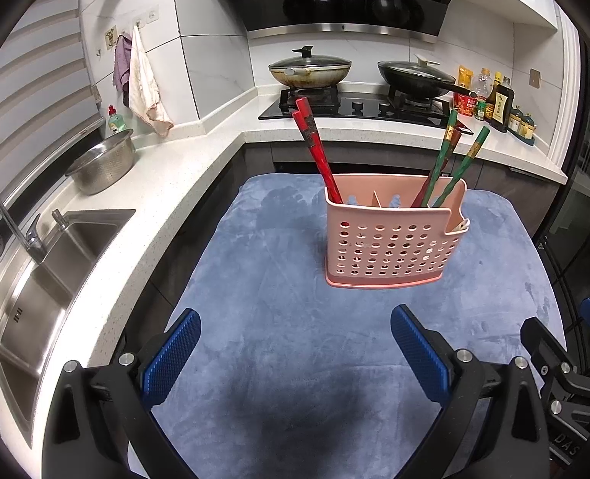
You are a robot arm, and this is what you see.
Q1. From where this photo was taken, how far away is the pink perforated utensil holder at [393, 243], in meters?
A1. Estimated at 0.255 metres.

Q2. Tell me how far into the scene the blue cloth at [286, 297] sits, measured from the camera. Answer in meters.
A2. About 0.324 metres.

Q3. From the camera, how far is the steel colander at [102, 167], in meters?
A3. It's 0.477 metres away.

